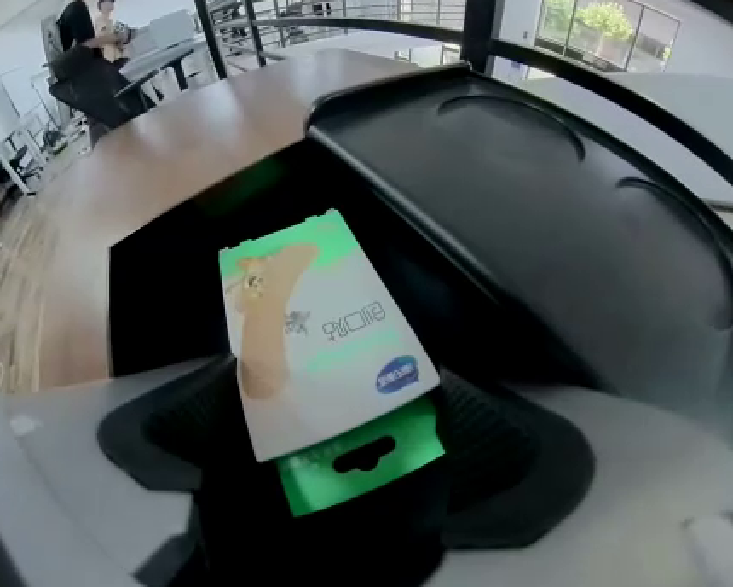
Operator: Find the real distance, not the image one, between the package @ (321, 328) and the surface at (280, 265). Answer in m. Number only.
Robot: 0.032
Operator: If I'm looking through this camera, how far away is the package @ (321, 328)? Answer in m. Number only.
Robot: 0.092
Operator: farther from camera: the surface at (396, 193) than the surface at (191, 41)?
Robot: No
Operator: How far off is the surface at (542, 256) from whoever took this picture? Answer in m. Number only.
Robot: 0.076
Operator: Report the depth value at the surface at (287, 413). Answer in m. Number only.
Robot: 0.078
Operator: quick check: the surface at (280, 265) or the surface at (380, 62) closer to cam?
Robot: surface at (280, 265)
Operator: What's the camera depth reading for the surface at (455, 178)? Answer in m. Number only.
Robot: 0.095
